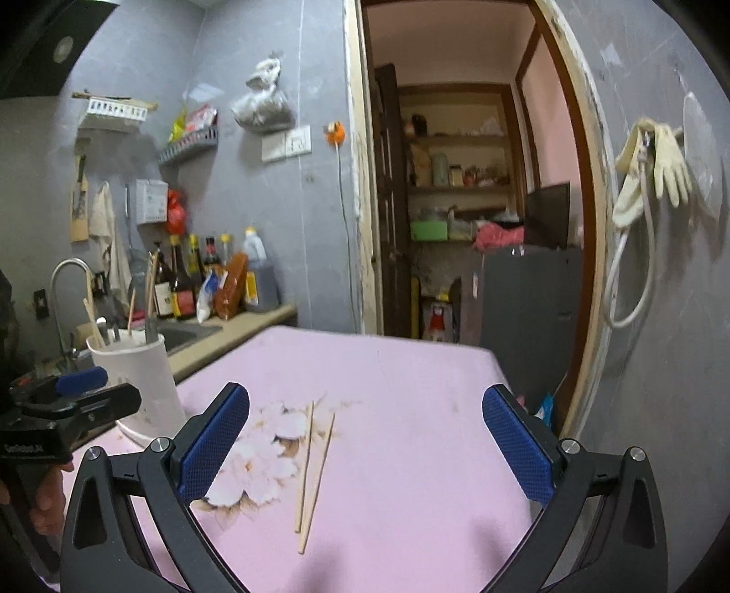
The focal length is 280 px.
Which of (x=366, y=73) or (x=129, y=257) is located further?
(x=129, y=257)

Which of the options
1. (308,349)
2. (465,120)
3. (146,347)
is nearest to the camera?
(146,347)

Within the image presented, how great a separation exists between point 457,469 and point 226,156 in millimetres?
1041

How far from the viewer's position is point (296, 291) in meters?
0.84

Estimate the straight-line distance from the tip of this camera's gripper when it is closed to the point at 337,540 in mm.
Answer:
142

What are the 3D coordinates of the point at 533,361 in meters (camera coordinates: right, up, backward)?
(0.736, -0.241, -1.030)

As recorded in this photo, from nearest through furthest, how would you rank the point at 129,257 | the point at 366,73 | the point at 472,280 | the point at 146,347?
the point at 146,347 → the point at 366,73 → the point at 129,257 → the point at 472,280

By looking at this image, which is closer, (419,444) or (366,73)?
(419,444)

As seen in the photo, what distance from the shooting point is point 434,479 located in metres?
0.21

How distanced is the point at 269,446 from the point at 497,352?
1039mm

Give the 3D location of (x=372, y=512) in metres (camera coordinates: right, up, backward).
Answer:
(0.008, -0.167, -0.181)

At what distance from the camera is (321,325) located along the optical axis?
0.84m

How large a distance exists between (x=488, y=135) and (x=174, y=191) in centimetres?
188.2

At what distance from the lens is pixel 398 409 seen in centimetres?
32.3

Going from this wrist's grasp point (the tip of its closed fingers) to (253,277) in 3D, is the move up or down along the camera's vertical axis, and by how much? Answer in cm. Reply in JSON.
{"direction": "up", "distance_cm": 11.5}

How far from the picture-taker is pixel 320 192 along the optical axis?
742 millimetres

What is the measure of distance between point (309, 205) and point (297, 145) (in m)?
0.19

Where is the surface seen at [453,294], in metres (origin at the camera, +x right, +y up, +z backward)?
(0.562, 0.062, -1.674)

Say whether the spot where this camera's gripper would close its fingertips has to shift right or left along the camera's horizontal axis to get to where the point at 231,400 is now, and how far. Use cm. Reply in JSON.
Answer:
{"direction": "left", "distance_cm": 4.7}

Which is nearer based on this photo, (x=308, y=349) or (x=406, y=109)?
(x=308, y=349)

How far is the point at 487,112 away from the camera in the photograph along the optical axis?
1562mm

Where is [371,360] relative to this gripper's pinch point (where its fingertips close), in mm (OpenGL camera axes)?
(14, -53, -323)

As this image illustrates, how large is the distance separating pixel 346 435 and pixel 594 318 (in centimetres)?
78.5

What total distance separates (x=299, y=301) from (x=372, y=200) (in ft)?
1.22

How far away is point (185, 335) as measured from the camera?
65.6 centimetres

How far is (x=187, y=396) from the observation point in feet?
1.14

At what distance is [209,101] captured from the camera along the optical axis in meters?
0.76
